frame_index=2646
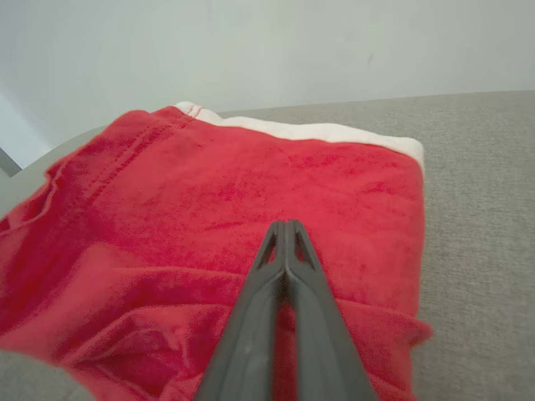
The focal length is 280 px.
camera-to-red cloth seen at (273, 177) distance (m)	0.15
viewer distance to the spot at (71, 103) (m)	0.82
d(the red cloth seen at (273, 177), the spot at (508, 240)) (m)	0.12
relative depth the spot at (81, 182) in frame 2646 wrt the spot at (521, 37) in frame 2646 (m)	-0.18
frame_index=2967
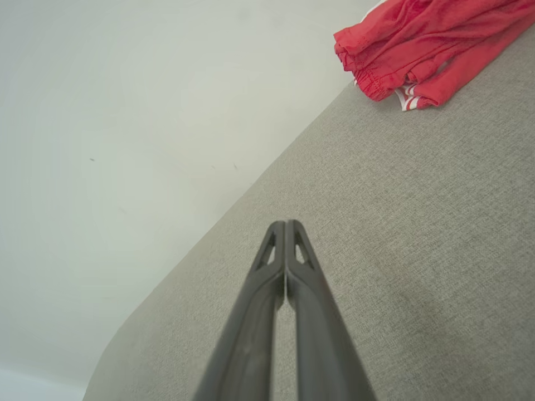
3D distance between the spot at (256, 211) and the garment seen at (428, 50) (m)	0.29
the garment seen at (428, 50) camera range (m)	0.24
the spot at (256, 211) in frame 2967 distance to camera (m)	0.43
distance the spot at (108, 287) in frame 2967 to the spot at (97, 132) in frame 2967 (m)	0.43
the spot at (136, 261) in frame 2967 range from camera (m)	0.76
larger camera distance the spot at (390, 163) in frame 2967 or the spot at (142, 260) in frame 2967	spot at (142, 260) in frame 2967
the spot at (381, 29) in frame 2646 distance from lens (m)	0.41
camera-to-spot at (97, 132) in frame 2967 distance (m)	0.62
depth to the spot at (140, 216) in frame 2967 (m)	0.70
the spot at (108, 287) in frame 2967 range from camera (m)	0.79
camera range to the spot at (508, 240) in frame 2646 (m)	0.12
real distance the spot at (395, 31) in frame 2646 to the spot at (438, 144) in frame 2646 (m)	0.31
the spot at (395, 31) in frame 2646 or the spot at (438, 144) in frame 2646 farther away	spot at (395, 31) in frame 2646
